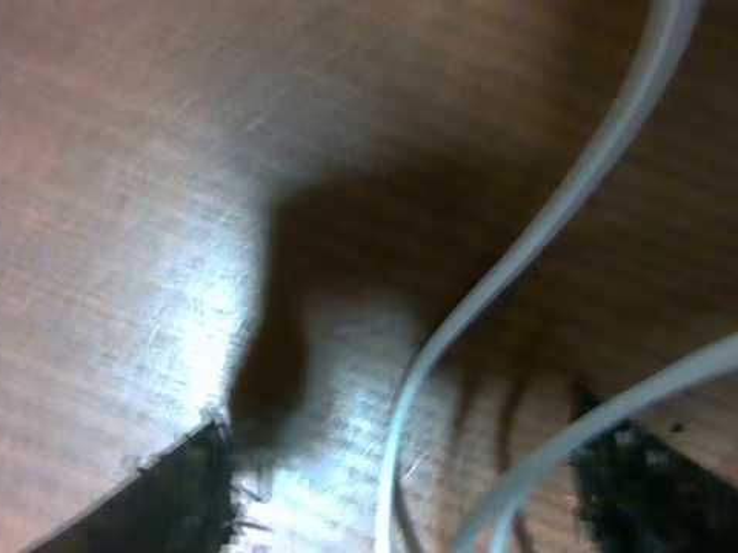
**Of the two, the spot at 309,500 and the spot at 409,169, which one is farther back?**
the spot at 309,500

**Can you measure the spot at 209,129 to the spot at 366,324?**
~4.3 centimetres

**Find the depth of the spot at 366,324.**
~9.2 centimetres

